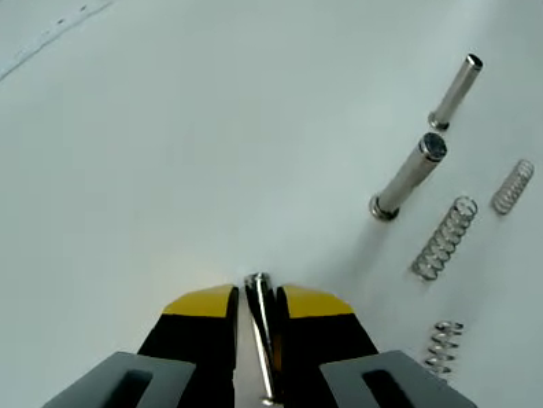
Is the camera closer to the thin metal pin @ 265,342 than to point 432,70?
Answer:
Yes
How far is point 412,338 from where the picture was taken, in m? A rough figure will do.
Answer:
0.12 m
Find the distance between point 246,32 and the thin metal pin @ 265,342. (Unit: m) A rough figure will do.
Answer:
0.22 m
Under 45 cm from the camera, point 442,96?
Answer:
Yes
